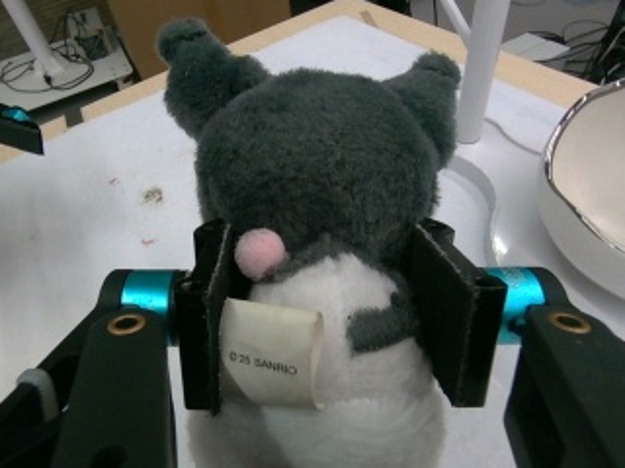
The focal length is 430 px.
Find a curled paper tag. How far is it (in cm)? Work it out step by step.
Location: (272, 353)
Endpoints: (220, 352), (318, 355)
Apparent size = √((318 − 220)² + (355 − 352)²) = 98 px
Real size ≈ 1.8 cm
Distance = focal length × real size / apparent size = 430 × 1.8 / 98 = 7.9 cm
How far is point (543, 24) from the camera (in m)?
1.801
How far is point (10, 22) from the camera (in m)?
2.257
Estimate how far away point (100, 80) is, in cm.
179.7
